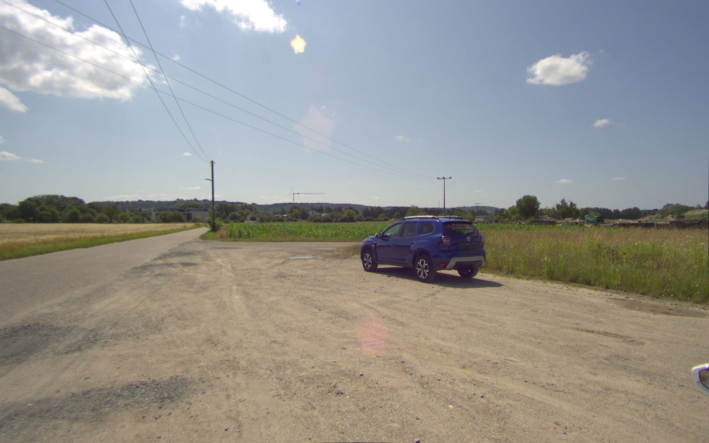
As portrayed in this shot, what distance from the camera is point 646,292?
7887 mm

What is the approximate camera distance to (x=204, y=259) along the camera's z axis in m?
13.6

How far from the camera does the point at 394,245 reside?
10414 mm

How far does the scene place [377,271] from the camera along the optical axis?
10.9m

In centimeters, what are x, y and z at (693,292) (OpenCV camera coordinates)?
(679, 132, 733)

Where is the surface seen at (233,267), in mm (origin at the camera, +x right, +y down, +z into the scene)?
(-3970, 1350, 11673)

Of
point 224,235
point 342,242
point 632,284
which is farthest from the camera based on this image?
point 224,235

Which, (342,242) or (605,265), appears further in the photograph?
(342,242)

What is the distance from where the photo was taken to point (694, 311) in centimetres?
642

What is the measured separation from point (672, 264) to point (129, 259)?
1634 cm

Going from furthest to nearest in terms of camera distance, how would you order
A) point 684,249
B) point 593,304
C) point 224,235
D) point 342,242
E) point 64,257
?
point 224,235, point 342,242, point 64,257, point 684,249, point 593,304

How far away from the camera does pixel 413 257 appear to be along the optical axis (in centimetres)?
992

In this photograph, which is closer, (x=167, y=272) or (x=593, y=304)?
(x=593, y=304)

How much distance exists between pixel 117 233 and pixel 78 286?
88.6 feet

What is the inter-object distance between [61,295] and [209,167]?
127 feet

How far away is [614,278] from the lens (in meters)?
8.76

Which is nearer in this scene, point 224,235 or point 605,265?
point 605,265

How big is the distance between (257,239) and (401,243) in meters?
17.1

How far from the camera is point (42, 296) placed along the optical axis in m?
6.90

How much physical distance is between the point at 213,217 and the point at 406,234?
38.5m

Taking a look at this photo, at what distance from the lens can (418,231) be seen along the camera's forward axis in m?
9.71

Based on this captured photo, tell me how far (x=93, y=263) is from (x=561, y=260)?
1457cm

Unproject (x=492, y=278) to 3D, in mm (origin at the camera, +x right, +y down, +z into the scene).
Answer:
(3553, 1384, 9541)
